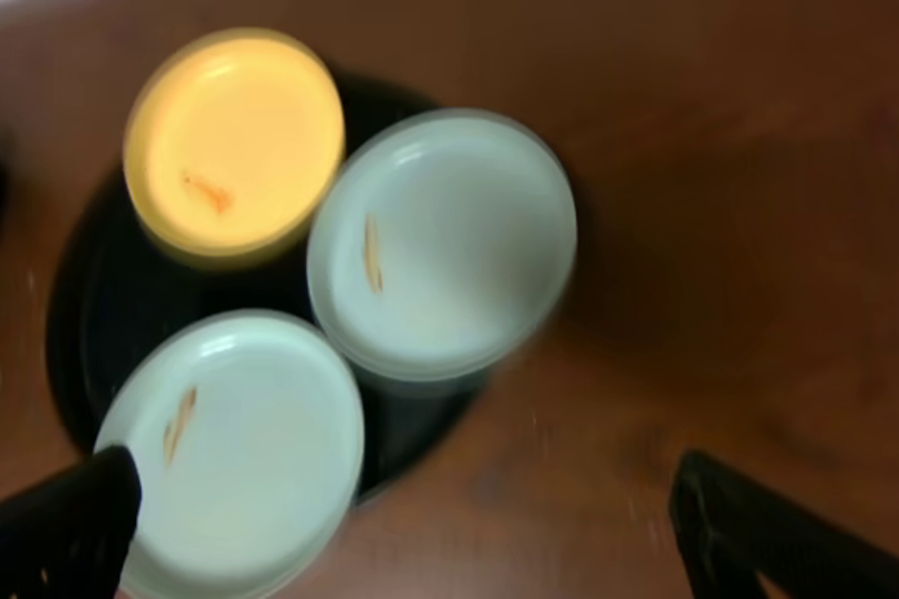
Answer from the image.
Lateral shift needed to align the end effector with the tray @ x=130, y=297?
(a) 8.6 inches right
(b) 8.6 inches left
b
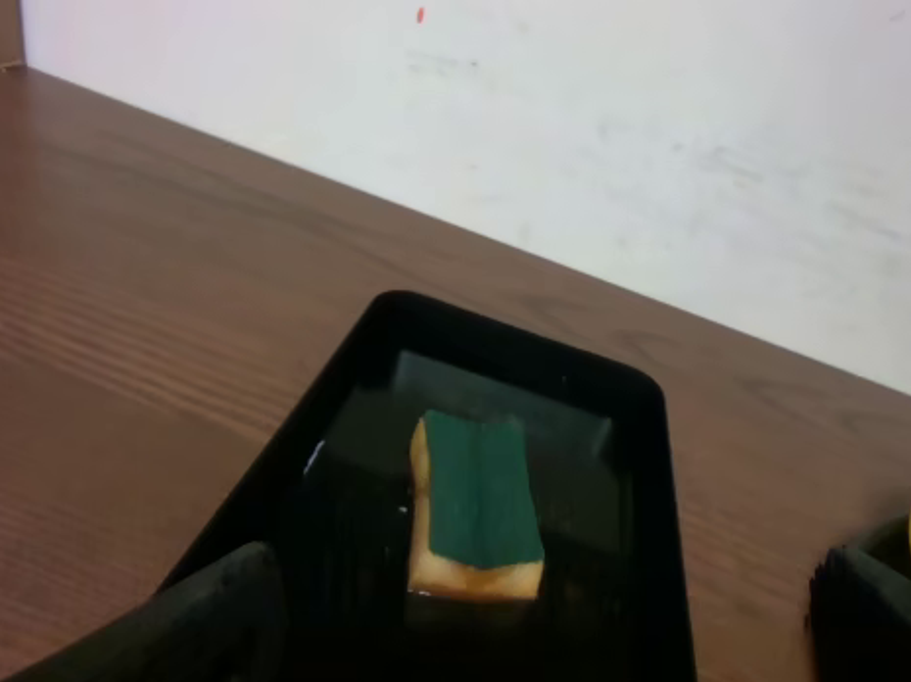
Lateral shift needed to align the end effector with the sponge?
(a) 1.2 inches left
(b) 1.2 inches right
a
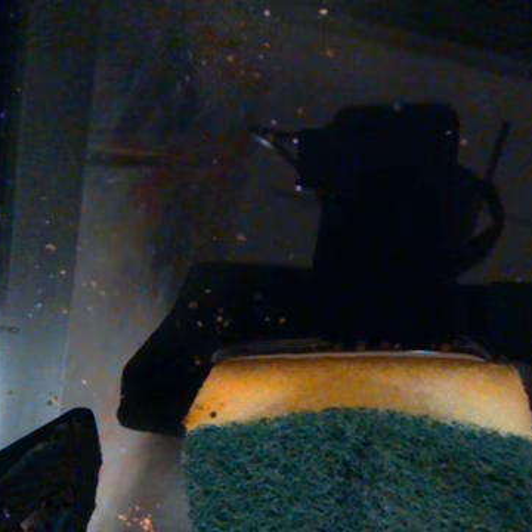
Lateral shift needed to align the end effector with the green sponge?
0.3 inches right.
